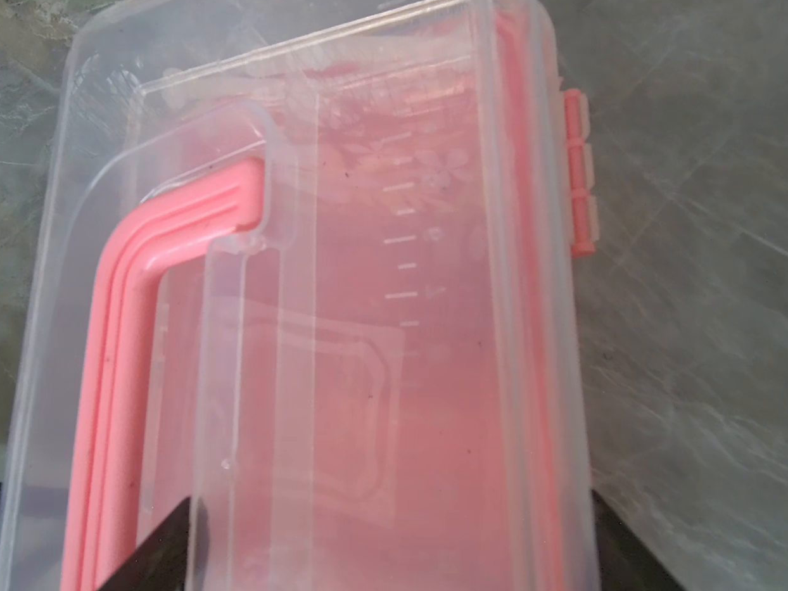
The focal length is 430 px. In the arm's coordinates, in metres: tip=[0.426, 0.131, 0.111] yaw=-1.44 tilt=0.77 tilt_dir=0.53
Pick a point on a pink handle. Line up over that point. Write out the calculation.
Pink handle: at (169, 230)
Where the gripper would land: (457, 454)
Offset right in the picture ≈ -0.048 m
Offset up in the picture ≈ 0.064 m
Picture right, in the arm's axes = (cos(yaw), sin(yaw)) = (cos(-1.44), sin(-1.44)) = (0.130, -0.991)
Picture up, in the arm's axes = (-sin(yaw), cos(yaw)) = (0.991, 0.130)
Move = offset right × picture right + offset up × picture up = -0.048 × (0.130, -0.991) + 0.064 × (0.991, 0.130) = (0.057, 0.056) m
Target = tip + move = (0.426, 0.131) + (0.057, 0.056) = (0.483, 0.187) m
Length of the move = √(0.057² + 0.056²) = 0.080 m
Lined up before moving (within 0.02 m)? 0.080 ≥ 0.02, so no
